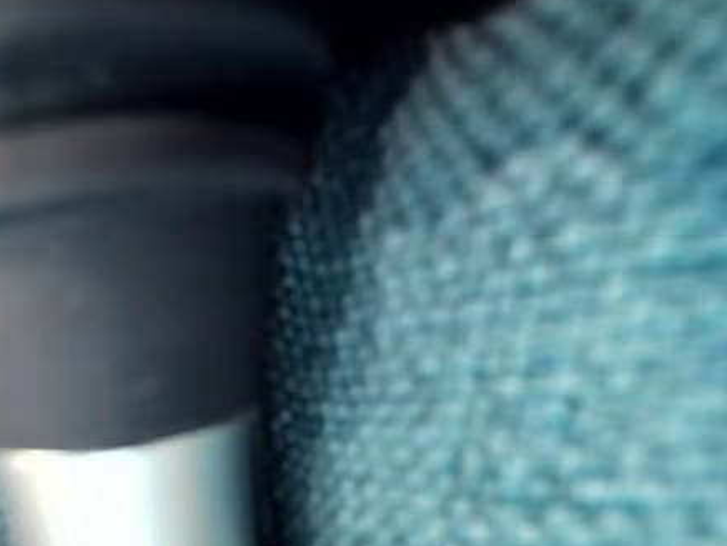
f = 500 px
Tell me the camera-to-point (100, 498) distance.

Point (100, 498) sits about 6.4cm away.

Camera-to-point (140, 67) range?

The camera is 5.4cm from point (140, 67).

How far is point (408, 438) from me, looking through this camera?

It's 6.7cm away.

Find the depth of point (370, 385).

Close to 7.0cm.

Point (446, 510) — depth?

The depth is 6.2cm.

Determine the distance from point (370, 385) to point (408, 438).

I'd say 0.9cm.

